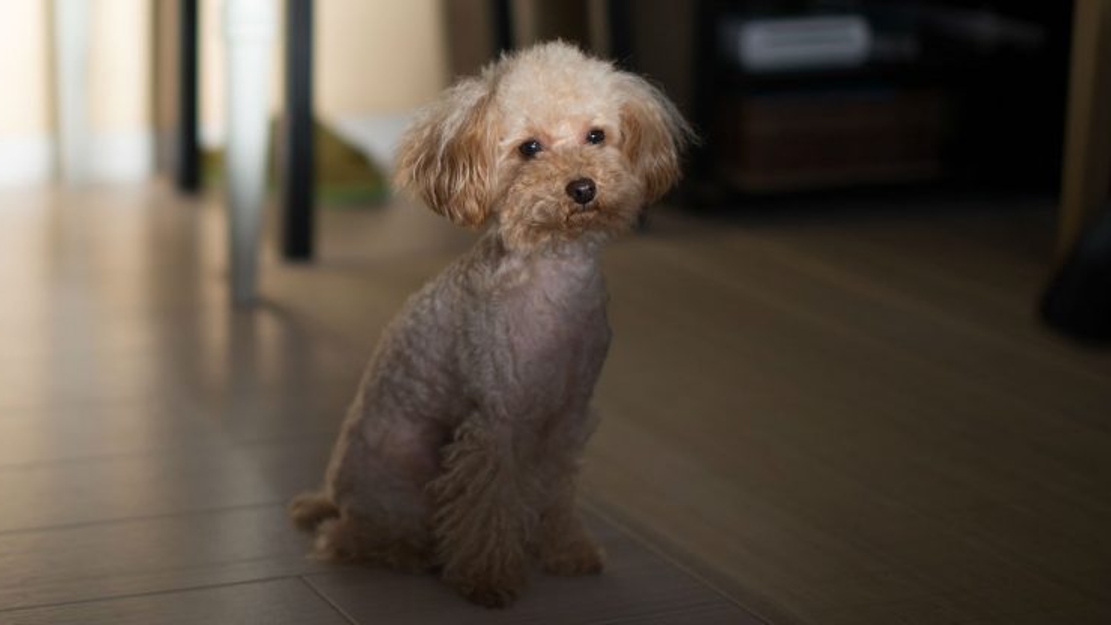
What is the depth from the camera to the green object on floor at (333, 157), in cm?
340.8
